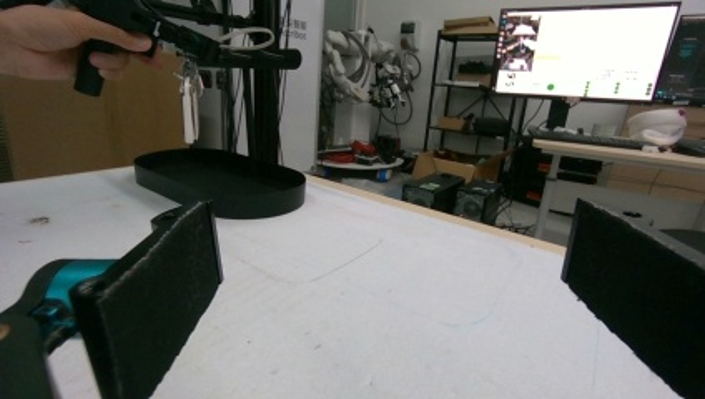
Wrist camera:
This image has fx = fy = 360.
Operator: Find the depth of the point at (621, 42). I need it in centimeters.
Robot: 137 centimeters
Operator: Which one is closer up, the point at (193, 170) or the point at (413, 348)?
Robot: the point at (413, 348)
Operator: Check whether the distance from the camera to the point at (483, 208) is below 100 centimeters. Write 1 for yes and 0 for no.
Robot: 0
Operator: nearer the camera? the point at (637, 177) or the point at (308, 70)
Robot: the point at (637, 177)
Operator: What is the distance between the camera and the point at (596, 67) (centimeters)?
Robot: 143 centimeters
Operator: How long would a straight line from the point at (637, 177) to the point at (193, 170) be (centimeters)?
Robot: 226 centimeters
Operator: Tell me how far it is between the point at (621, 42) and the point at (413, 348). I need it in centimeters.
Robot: 166 centimeters
